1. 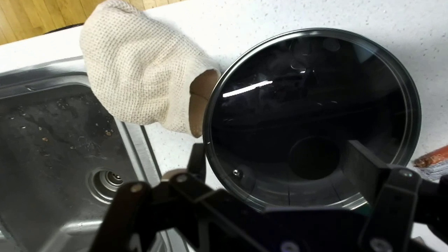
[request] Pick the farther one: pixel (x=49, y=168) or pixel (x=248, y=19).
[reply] It's pixel (x=49, y=168).
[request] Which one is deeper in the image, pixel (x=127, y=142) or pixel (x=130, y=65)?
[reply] pixel (x=127, y=142)
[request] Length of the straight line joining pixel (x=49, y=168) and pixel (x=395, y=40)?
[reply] My estimate is 794 mm.
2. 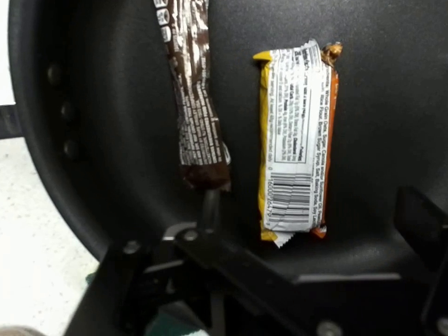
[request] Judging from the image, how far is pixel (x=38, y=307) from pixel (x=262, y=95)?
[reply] Somewhere around 240 mm.
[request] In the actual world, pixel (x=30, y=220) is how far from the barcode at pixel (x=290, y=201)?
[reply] Approximately 188 mm.
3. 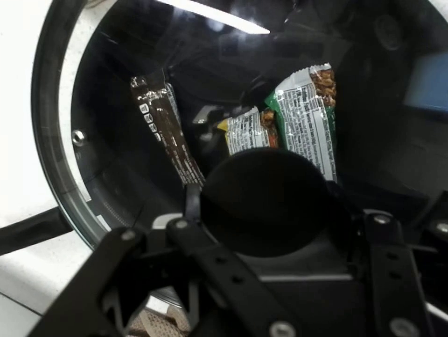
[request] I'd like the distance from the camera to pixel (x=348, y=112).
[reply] About 272 mm from the camera.
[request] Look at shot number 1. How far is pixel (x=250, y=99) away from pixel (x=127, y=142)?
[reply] About 235 mm, straight-line.
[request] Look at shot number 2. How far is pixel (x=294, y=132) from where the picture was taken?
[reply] 186 mm from the camera.
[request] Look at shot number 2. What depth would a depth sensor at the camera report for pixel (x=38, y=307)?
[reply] Around 277 mm.
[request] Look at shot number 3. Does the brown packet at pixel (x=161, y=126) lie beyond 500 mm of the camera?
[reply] no
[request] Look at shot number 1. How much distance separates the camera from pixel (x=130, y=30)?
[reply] It's about 322 mm away.
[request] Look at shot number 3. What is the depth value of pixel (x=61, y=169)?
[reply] 236 mm, roughly.
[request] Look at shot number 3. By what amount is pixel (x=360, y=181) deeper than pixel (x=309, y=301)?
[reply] Approximately 198 mm.
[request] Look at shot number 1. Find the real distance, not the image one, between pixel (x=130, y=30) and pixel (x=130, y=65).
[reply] 43 mm
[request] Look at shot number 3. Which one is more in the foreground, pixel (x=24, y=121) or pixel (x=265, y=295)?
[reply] That's pixel (x=265, y=295).
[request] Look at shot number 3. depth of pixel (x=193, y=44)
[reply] Pixel (x=193, y=44) sits about 270 mm away.
